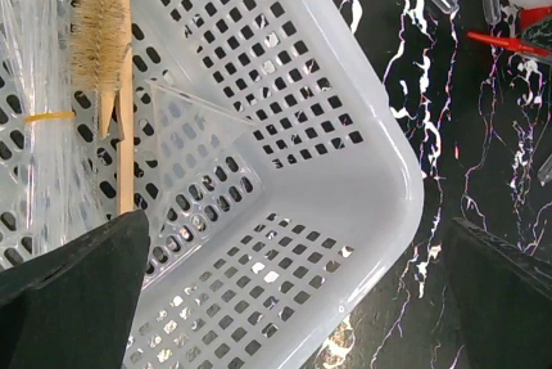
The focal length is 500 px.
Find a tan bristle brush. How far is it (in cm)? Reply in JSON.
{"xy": [100, 41], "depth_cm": 26.0}
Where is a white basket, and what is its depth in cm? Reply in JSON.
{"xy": [240, 28], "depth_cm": 25.8}
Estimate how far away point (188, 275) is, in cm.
28.4
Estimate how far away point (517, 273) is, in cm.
10.0
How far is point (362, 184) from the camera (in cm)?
25.8
